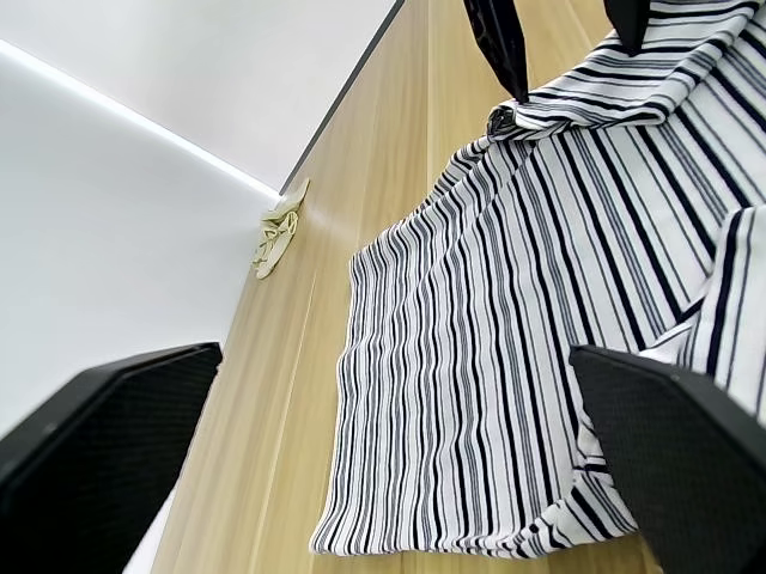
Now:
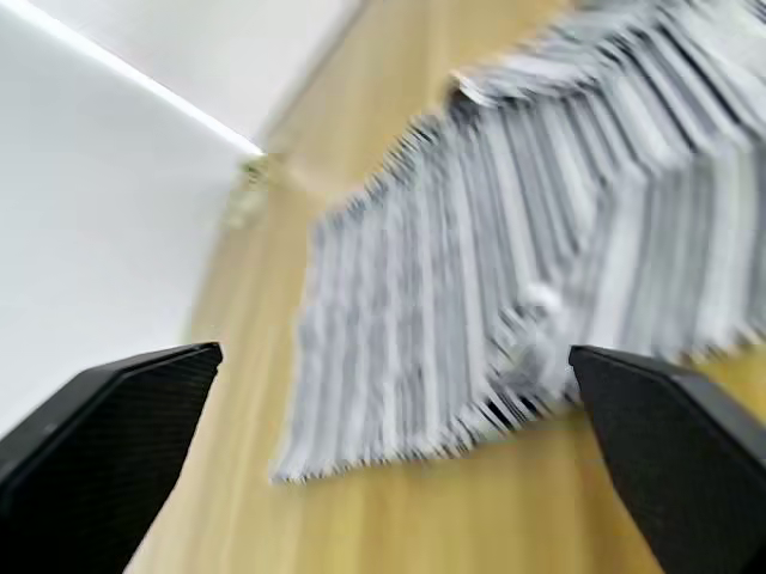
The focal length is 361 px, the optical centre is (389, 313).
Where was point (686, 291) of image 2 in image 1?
hidden
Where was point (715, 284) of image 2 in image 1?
hidden
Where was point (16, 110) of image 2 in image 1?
[70, 176]
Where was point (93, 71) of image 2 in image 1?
[141, 138]
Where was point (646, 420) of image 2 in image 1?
on the gripper
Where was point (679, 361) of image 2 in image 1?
hidden
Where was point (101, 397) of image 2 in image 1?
on the gripper
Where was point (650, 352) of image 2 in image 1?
hidden
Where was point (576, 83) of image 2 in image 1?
moved
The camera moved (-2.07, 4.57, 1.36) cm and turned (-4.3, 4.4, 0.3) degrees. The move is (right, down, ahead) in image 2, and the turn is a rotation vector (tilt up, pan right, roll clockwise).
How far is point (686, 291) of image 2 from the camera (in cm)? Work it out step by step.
In image 1: hidden, so can't triangulate
Depth ≈ 14.3 cm
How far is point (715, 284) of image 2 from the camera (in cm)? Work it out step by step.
In image 1: hidden, so can't triangulate
Depth ≈ 13.7 cm
